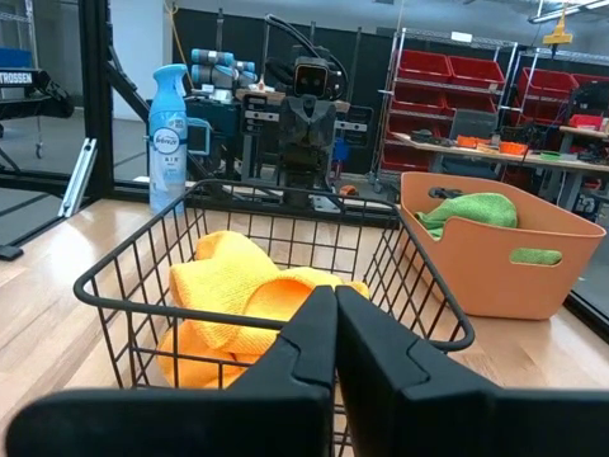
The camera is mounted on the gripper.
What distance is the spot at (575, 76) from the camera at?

Roughly 3752mm.

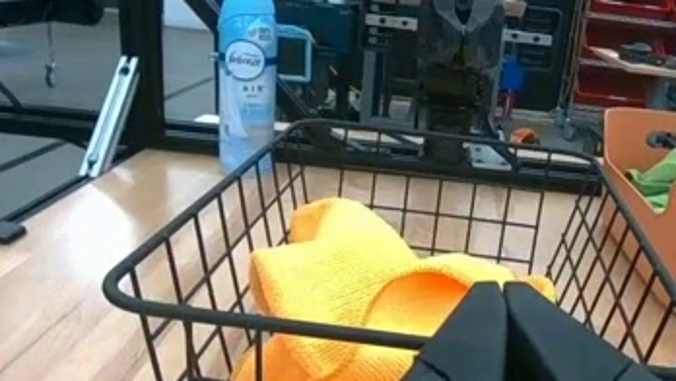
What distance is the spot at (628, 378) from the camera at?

Roughly 66mm.

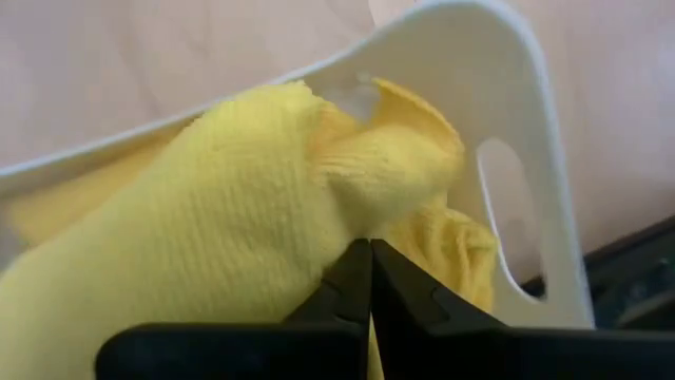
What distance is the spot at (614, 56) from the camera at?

Roughly 158mm.

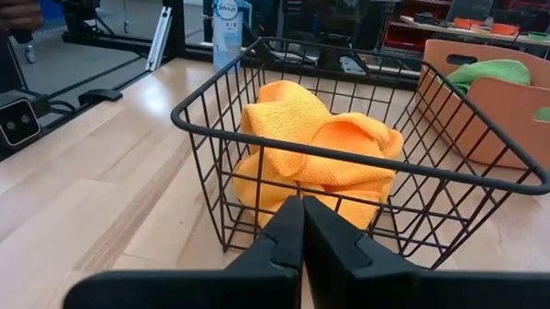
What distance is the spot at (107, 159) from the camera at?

Roughly 336mm.

